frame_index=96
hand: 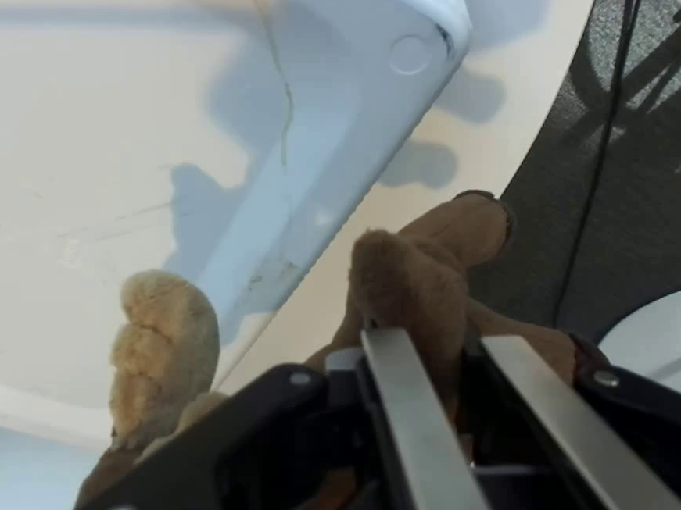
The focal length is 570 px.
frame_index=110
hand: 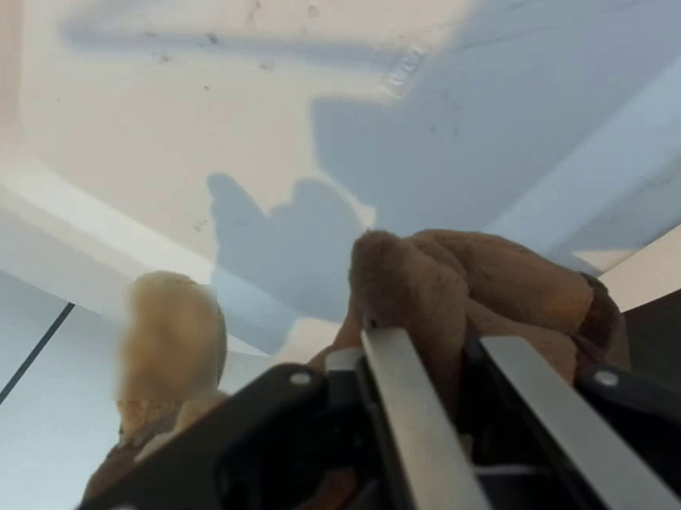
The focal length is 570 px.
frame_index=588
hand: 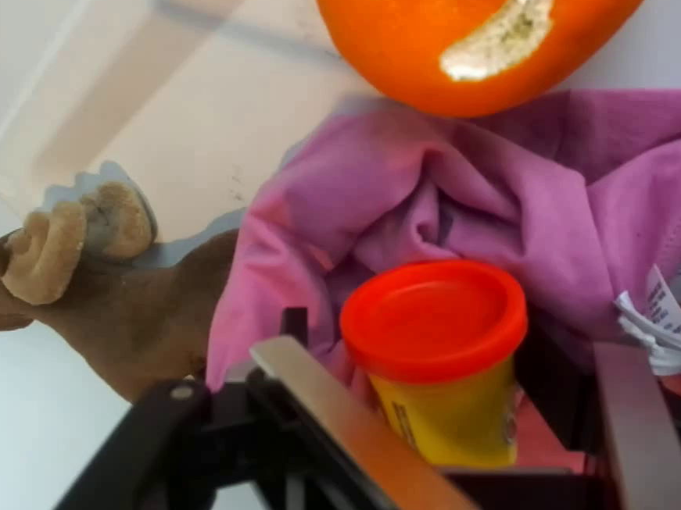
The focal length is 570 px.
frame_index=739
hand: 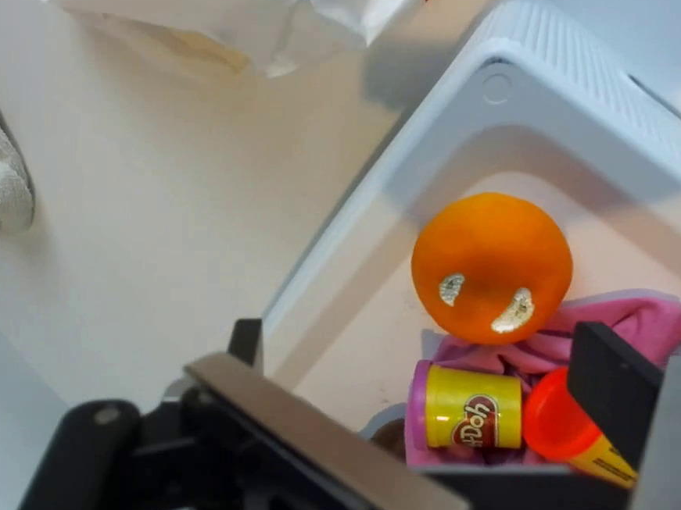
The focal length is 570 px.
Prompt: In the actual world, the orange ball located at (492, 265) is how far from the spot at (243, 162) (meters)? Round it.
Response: 0.31 m.

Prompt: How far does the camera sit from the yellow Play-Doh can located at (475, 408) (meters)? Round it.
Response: 0.30 m.

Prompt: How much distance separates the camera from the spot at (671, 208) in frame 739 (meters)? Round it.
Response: 0.28 m.

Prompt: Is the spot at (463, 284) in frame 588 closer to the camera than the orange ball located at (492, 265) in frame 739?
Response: Yep.

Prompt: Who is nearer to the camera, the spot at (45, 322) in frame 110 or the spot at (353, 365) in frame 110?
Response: The spot at (353, 365) in frame 110.

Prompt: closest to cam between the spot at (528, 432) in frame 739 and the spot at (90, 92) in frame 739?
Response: The spot at (528, 432) in frame 739.

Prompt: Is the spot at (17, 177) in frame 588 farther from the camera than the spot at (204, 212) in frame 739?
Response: Nope.

